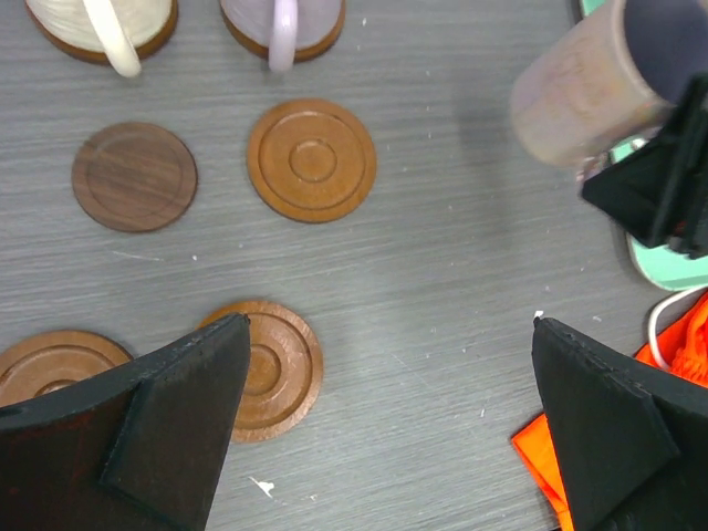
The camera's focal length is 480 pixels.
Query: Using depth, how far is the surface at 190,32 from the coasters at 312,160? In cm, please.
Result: 15.1 cm.
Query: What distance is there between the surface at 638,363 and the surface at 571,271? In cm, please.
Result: 38.4 cm.
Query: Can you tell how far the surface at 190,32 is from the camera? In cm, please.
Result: 42.1 cm.
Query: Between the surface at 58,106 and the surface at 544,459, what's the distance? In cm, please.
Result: 49.6 cm.
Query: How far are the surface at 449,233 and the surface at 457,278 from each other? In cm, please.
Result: 4.1 cm.
